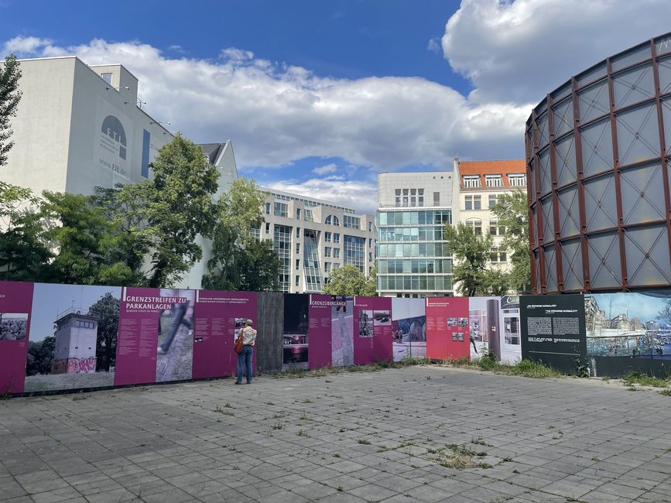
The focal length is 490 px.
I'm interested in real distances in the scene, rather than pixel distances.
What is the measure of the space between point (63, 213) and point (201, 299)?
9401 mm

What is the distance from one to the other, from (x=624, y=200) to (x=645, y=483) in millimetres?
19042

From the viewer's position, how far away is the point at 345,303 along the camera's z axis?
19359mm

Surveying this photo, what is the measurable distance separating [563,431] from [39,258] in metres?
19.3

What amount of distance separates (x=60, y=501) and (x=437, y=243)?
6808 centimetres

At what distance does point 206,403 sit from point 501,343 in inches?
495

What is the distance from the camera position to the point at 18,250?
19172mm

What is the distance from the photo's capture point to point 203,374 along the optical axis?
1517 centimetres

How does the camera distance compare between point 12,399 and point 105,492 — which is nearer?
point 105,492

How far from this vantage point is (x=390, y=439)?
8.06m

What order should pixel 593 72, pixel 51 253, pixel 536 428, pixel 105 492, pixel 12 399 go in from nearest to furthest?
1. pixel 105 492
2. pixel 536 428
3. pixel 12 399
4. pixel 51 253
5. pixel 593 72

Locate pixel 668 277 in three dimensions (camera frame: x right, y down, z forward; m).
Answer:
(13.92, 1.08, 20.52)

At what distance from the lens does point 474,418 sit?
9.97 meters

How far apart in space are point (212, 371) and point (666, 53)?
22.8m

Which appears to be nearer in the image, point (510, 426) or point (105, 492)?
point (105, 492)

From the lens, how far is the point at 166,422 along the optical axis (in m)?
9.16

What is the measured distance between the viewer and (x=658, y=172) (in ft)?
68.4

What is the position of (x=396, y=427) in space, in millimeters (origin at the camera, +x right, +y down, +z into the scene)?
(1121, 3229, 8992)

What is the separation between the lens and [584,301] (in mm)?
17047

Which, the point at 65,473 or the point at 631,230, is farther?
the point at 631,230

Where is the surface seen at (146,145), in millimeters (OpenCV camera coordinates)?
(-14019, -7900, 36406)

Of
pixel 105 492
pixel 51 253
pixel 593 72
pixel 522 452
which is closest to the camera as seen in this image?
pixel 105 492

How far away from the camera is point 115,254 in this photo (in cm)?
2588
